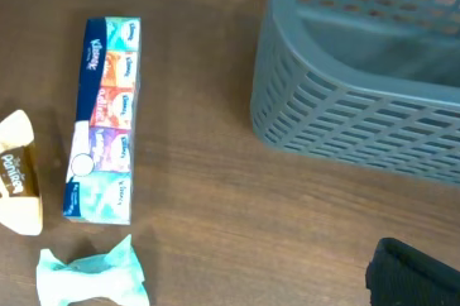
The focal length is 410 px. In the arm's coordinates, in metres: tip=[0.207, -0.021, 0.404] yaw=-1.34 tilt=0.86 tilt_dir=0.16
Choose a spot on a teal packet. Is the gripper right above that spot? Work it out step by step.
Teal packet: pixel (102, 276)
Spot straight below the gripper: (142, 285)
Offset right in the picture ≈ -0.042 m
Offset up in the picture ≈ 0.008 m
Picture right, in the arm's axes = (cos(yaw), sin(yaw)) = (cos(-1.34), sin(-1.34)) = (0.229, -0.973)
Picture up, in the arm's axes = (-sin(yaw), cos(yaw)) = (0.973, 0.229)
Move = offset right × picture right + offset up × picture up = -0.042 × (0.229, -0.973) + 0.008 × (0.973, 0.229) = (-0.002, 0.043) m
Goal = tip + move = (0.207, -0.021) + (-0.002, 0.043) = (0.205, 0.022) m
Length of the move = √((-0.002)² + 0.043²) = 0.043 m
Lined up (within 0.02 m)? 0.043 ≥ 0.02, so no
